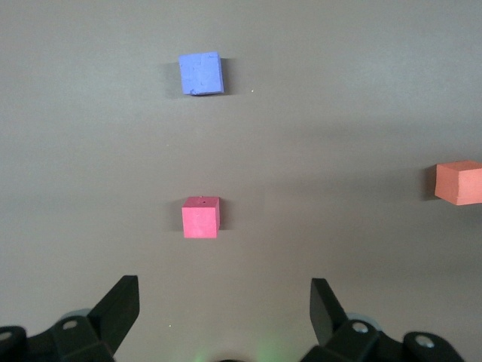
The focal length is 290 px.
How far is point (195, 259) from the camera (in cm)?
60.4
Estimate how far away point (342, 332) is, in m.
0.10
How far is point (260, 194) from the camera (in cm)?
56.5
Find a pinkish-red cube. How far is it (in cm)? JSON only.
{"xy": [199, 210], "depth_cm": 51.4}
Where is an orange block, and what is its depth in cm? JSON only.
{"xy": [459, 179], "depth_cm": 49.2}
